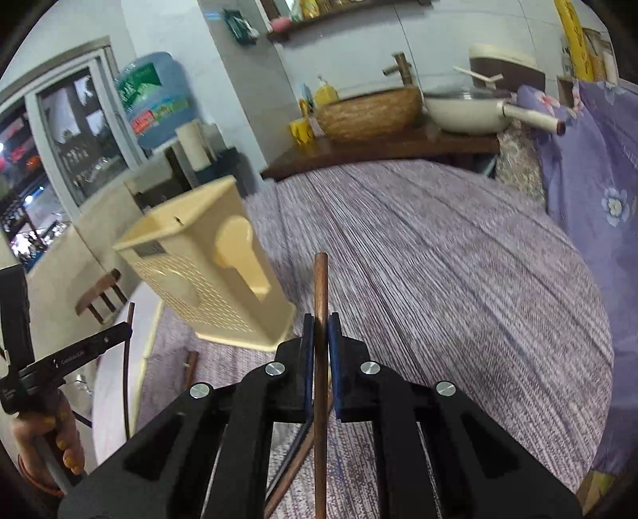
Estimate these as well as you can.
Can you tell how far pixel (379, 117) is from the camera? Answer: 0.603 m
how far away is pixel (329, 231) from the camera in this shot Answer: 0.360 m
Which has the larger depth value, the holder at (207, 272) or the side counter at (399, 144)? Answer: The side counter
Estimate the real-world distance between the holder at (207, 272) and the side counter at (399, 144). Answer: 0.617 m
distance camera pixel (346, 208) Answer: 0.401 m
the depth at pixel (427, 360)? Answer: 0.172 m
